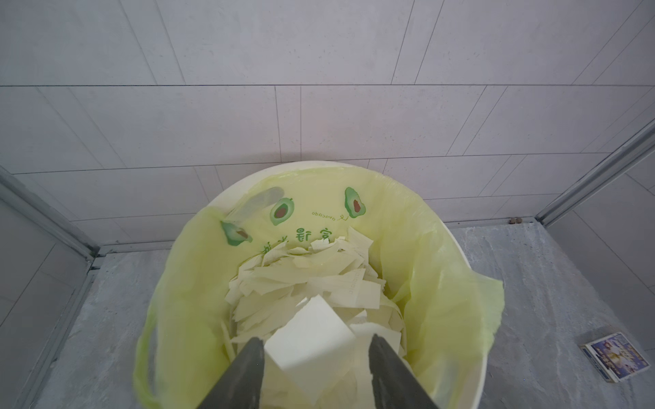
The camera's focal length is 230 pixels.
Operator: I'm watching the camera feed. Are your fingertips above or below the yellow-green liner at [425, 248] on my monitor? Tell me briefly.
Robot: In the picture, the fingertips are below the yellow-green liner at [425, 248].
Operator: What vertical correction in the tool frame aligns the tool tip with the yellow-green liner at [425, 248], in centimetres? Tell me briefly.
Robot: The gripper should go 4.3 centimeters down.
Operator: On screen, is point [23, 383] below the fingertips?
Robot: Yes.
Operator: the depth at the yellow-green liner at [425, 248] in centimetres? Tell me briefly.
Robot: Approximately 22.8 centimeters.
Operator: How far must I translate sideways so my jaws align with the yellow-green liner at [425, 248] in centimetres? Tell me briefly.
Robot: About 10.7 centimeters to the right.
